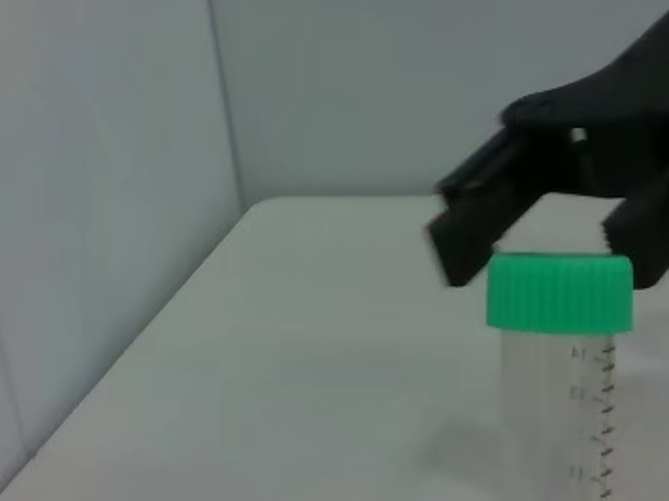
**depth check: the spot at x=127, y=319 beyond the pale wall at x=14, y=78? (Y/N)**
Y

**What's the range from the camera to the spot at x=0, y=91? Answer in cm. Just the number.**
59.4

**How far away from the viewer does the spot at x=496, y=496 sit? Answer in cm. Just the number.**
55.0

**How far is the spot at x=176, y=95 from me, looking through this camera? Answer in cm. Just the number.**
81.9

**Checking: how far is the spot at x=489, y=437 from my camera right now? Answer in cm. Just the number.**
59.4

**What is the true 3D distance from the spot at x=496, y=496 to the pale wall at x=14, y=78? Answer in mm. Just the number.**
329

